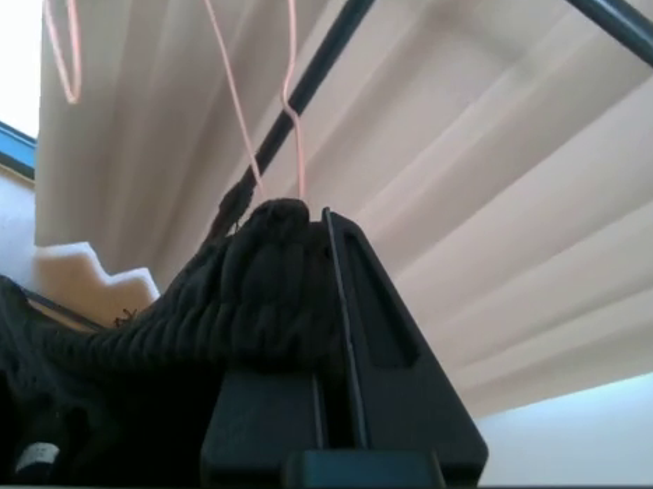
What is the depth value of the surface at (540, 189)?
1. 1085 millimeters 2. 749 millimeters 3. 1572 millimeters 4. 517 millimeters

2

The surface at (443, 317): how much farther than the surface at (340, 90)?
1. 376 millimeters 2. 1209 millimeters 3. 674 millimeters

1

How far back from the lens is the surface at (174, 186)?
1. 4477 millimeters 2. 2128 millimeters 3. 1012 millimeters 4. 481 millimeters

3

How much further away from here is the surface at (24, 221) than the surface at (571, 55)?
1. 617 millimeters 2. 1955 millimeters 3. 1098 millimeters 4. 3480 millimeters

1

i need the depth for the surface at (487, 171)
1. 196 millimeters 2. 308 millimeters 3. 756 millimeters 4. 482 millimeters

3

